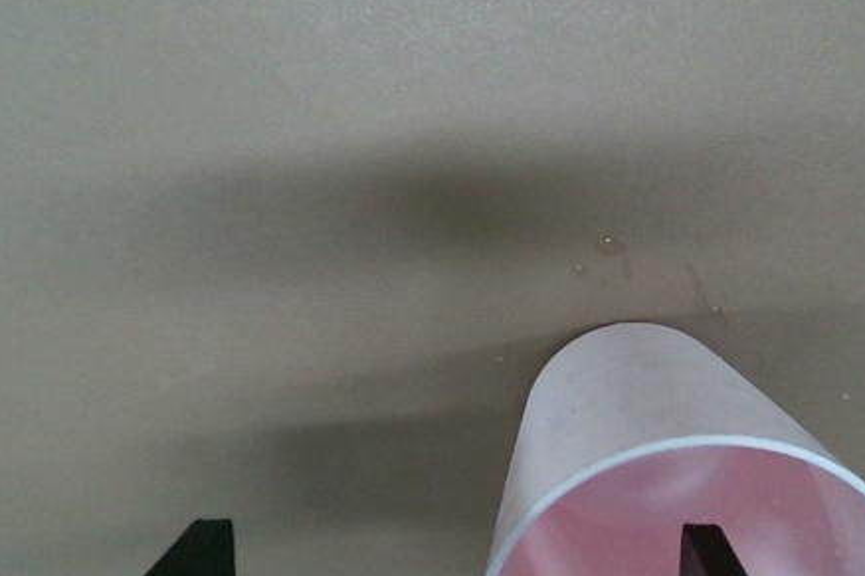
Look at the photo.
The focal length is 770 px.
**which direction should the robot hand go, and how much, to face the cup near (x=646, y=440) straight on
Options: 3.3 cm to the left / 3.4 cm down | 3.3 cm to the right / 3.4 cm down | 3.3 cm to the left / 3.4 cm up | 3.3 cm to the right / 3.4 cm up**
3.3 cm to the right / 3.4 cm up

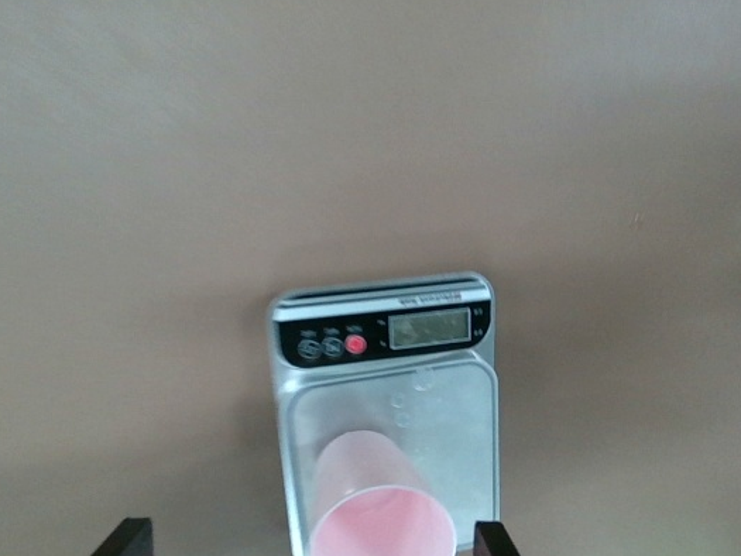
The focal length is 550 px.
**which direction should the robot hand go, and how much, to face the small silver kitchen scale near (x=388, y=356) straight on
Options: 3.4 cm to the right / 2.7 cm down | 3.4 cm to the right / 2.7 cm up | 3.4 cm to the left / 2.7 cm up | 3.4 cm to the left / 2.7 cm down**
3.4 cm to the right / 2.7 cm up

